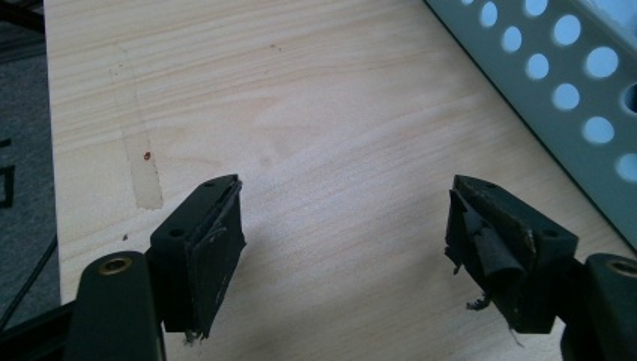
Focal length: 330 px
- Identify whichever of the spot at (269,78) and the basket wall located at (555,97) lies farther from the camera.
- Farther: the spot at (269,78)
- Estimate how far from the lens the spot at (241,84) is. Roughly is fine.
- Its depth is about 15 cm.
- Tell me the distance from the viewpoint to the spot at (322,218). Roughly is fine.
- Somewhere near 12 cm.
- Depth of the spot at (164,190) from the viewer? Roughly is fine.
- Depth: 12 cm.
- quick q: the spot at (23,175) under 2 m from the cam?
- yep
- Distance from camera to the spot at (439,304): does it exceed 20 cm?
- nope
